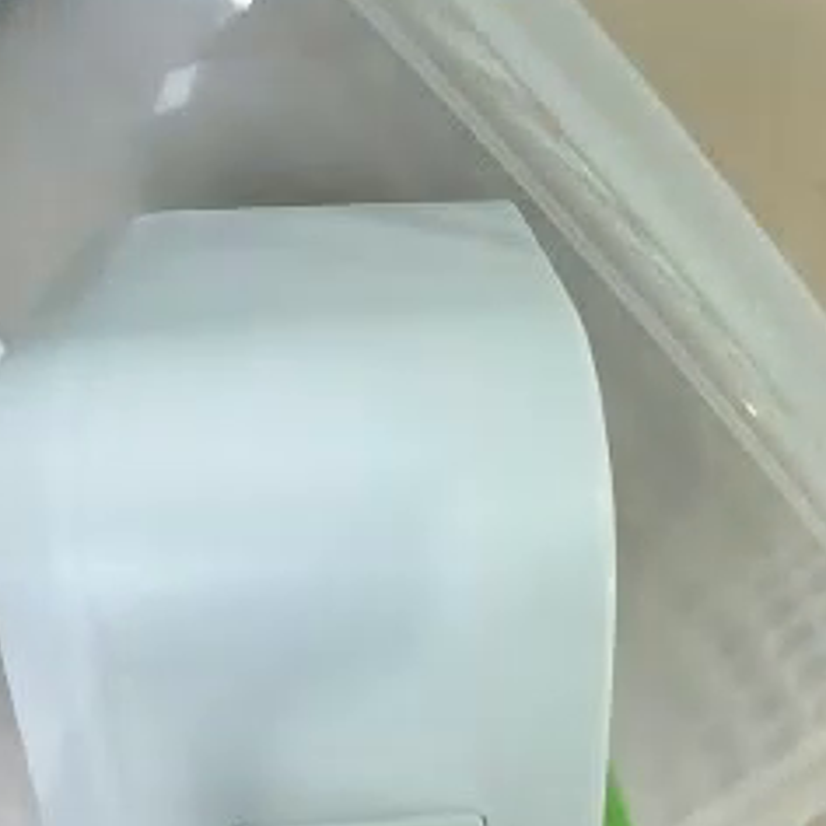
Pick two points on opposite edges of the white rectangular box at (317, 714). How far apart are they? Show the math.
Actual size ≈ 4.5 cm
Edges: (19, 724), (610, 706)
Apparent size = √((610 − 19)² + (724 − 706)²) = 591 px
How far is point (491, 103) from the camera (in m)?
0.162
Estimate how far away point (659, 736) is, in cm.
20.7
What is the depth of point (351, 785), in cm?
9.4
